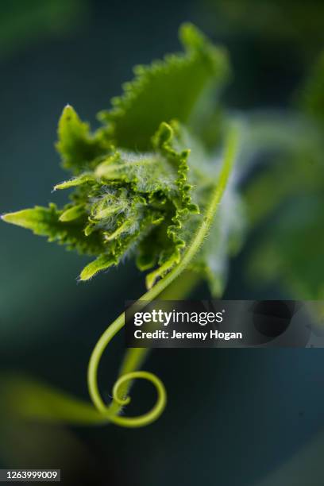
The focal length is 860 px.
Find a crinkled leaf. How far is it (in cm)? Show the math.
Pixel: (166, 90)
Edges: (113, 138), (214, 46)
Size in the image = sqrt((214 - 113)^2 + (138 - 46)^2) = 137 px
True size ≈ 3.0 cm
Depth = focal length * true size / size in the image = 860 * 3.0 / 137 = 18.8 cm
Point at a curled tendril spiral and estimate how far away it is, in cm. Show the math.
Pixel: (143, 302)
Edges: (107, 418), (236, 125)
Size in the image = sqrt((236 - 107)^2 + (418 - 125)^2) = 320 px
True size ≈ 6.3 cm
Depth = focal length * true size / size in the image = 860 * 6.3 / 320 = 16.9 cm
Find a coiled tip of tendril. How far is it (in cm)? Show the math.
Pixel: (127, 399)
Edges: (126, 426), (151, 373)
Size in the image = sqrt((151 - 126)^2 + (426 - 373)^2) = 59 px
True size ≈ 1.2 cm
Depth = focal length * true size / size in the image = 860 * 1.2 / 59 = 17.5 cm
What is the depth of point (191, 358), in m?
0.235
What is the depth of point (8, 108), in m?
0.250
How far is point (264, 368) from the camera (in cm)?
23.7
